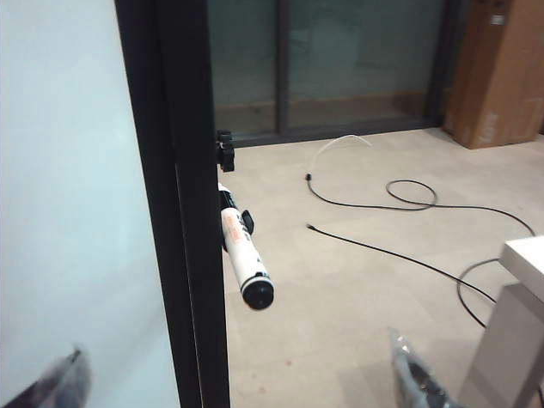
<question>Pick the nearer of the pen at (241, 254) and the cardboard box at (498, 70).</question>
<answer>The pen is closer.</answer>
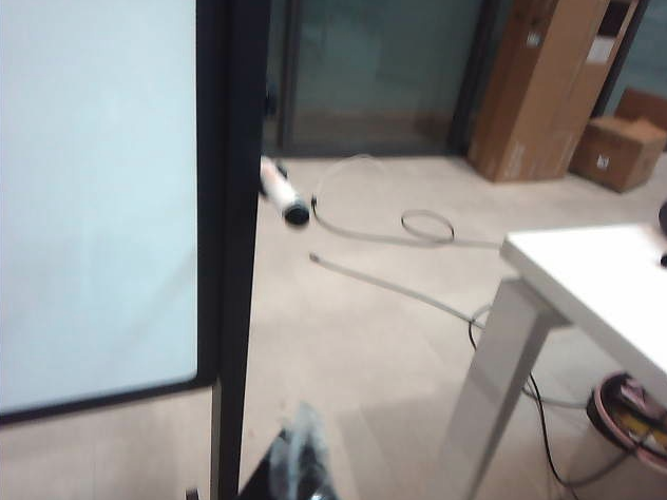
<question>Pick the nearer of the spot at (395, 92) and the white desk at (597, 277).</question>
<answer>The white desk at (597, 277) is closer.</answer>
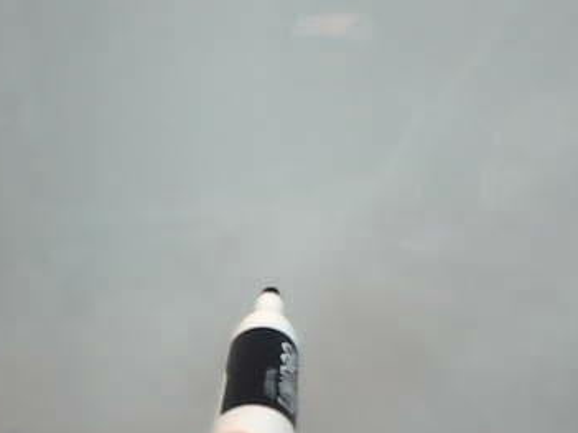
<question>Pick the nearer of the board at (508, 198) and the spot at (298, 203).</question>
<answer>The board at (508, 198) is closer.</answer>
